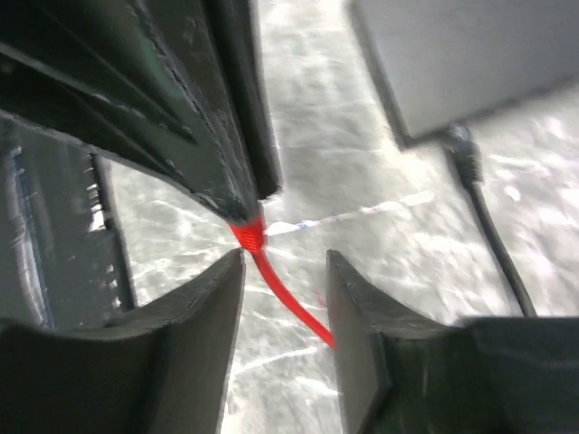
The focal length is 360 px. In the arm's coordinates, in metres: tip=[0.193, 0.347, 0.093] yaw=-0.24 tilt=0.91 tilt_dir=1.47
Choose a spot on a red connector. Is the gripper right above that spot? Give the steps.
Red connector: at (250, 235)
Spot straight below the gripper: (311, 246)
Gap right in the picture ≈ -0.007 m
Gap up in the picture ≈ 0.011 m
Picture right, in the arm's axes = (cos(yaw), sin(yaw)) = (cos(-0.24), sin(-0.24)) = (0.971, -0.238)
Picture up, in the arm's axes = (-sin(yaw), cos(yaw)) = (0.238, 0.971)
Move = gap right · picture right + gap up · picture up = -0.007 · (0.971, -0.238) + 0.011 · (0.238, 0.971) = (-0.004, 0.012) m
Goal = tip + move = (0.193, 0.347) + (-0.004, 0.012) = (0.189, 0.359) m
Distance to move = √((-0.004)² + 0.012²) = 0.013 m
Lined up (within 0.02 m)? 0.013 < 0.02, so yes
